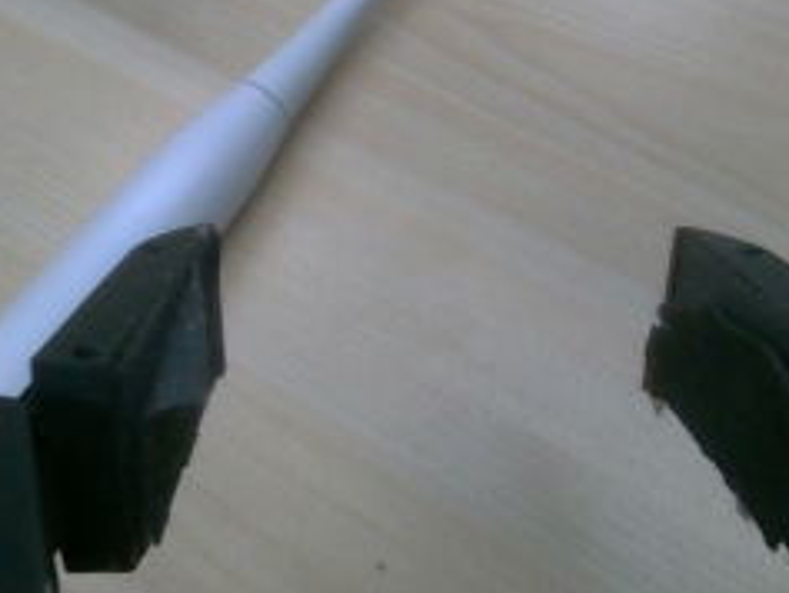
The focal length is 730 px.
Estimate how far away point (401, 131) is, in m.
0.19
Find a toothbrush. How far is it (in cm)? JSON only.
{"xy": [221, 151], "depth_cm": 16.6}
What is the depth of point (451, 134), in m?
0.19
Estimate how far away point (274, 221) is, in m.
0.18
